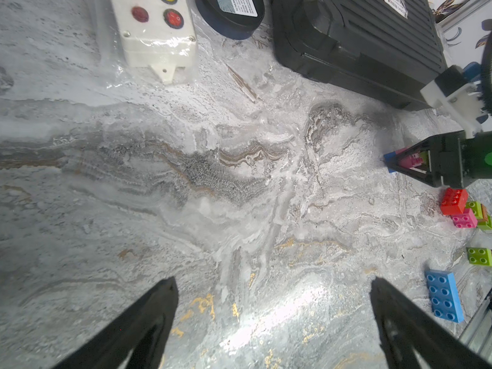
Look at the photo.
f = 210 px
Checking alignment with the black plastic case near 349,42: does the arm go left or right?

right

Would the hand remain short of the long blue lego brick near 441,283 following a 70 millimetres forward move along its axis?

yes

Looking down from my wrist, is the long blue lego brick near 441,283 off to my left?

no

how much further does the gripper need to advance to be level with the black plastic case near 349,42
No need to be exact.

22 centimetres

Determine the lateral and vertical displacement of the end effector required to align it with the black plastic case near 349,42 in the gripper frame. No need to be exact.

right by 9 centimetres, up by 11 centimetres

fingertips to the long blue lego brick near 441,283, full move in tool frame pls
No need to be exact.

right by 26 centimetres, down by 20 centimetres, forward by 15 centimetres

